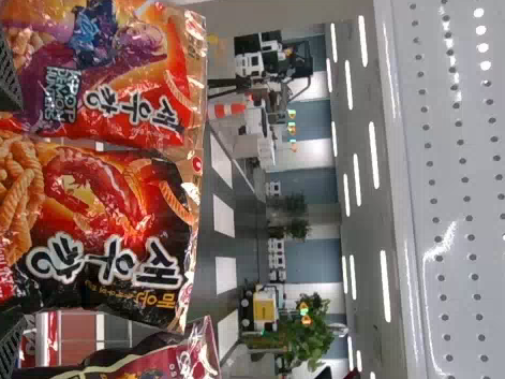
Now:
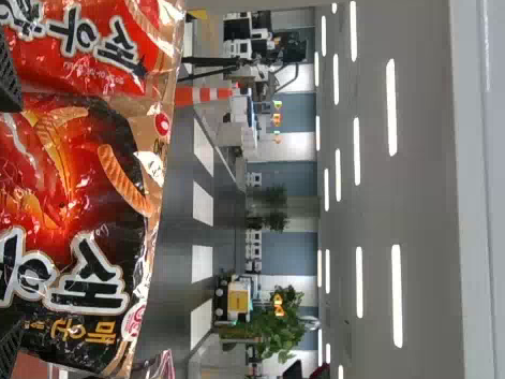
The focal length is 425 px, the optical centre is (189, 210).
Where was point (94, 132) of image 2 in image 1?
[156, 173]
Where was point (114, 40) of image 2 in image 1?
[162, 111]
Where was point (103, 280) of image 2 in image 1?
[166, 266]
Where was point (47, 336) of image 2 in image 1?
[133, 303]
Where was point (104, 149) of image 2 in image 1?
[163, 184]
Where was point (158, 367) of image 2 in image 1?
[202, 327]
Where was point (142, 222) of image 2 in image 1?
[187, 229]
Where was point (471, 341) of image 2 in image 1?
[405, 294]
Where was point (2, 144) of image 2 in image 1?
[105, 185]
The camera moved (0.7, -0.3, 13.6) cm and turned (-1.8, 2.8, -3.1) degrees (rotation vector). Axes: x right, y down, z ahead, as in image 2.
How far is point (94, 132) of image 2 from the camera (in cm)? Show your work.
Match in image 1: (156, 173)
Lens distortion: small
Corrected for the turn = (156, 173) rotated by (1.8, -2.8, 3.1) degrees = (137, 157)
Shift in x = 137 − 94 = 43 px
Pixels from centre = 137 − 189 = -52 px
Depth = (focal length × move right − pixels from centre × move ahead) ÷ shift = (425 × 0.7 − (-52) × 13.6) ÷ 43 = (297.5 − (-707.2)) ÷ 43 = 1004.7 ÷ 43 = 23.4 cm
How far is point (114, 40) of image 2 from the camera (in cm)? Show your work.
Match in image 1: (162, 111)
Lens distortion: small
Corrected for the turn = (162, 111) rotated by (1.8, -2.8, 3.1) degrees = (147, 94)
Shift in y = 94 − 40 = 54 px
Pixels from centre = 94 − 210 = -116 px
Depth = (focal length × move down − pixels from centre × move ahead) ÷ shift = (425 × (-0.3) − (-116) × 13.6) ÷ 54 = (-127.5 − (-1577.6)) ÷ 54 = 1450.1 ÷ 54 = 26.9 cm
